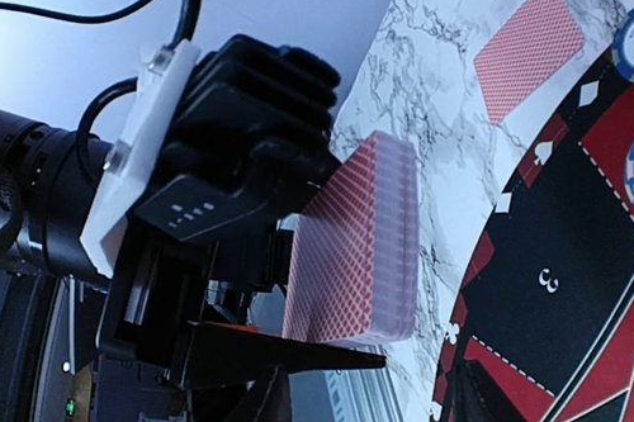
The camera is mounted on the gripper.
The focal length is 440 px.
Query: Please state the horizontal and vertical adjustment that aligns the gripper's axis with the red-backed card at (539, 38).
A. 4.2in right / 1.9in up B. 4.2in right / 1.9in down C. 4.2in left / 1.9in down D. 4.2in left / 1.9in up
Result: A.
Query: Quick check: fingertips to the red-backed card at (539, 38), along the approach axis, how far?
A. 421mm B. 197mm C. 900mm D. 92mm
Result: B.
